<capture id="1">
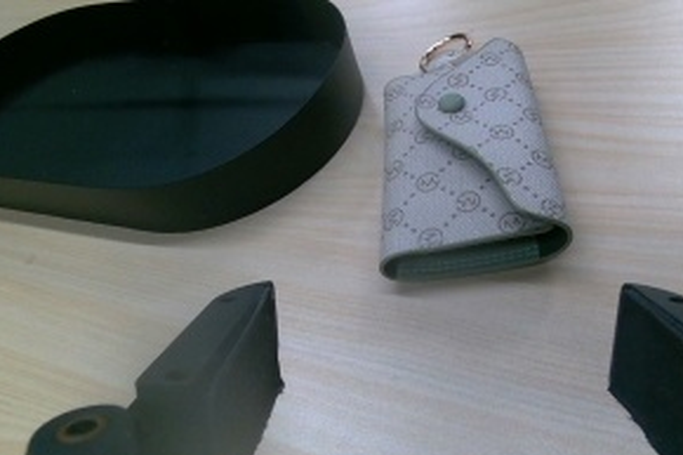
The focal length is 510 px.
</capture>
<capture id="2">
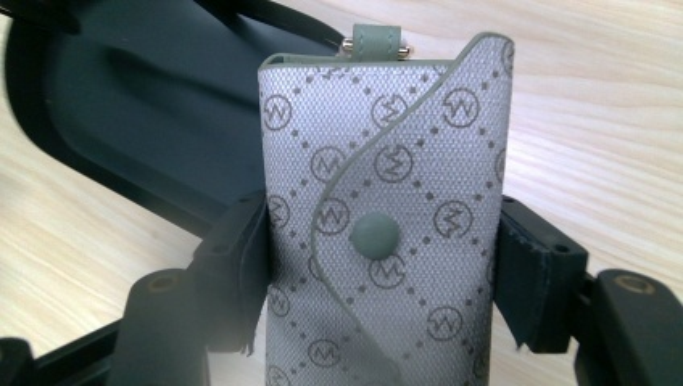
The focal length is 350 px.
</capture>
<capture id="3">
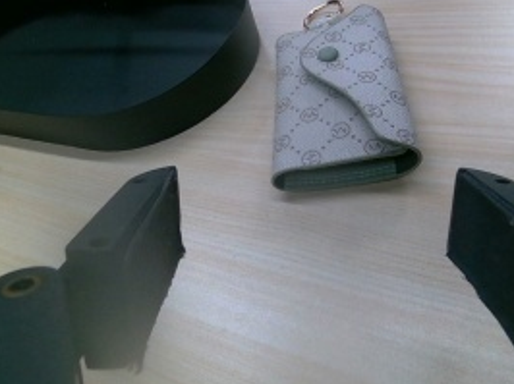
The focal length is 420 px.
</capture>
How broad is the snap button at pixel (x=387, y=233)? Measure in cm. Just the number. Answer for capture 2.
1.1
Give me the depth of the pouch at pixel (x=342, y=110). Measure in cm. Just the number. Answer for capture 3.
19.1
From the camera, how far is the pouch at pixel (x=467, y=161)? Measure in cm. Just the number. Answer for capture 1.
18.4
